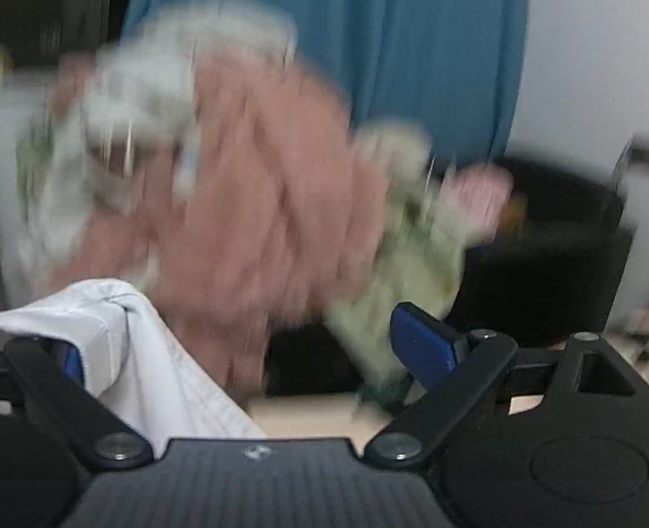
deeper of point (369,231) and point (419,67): Point (419,67)
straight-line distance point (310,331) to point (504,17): 1.4 m
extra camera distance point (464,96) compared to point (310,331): 0.6 m
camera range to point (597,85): 1.3 m
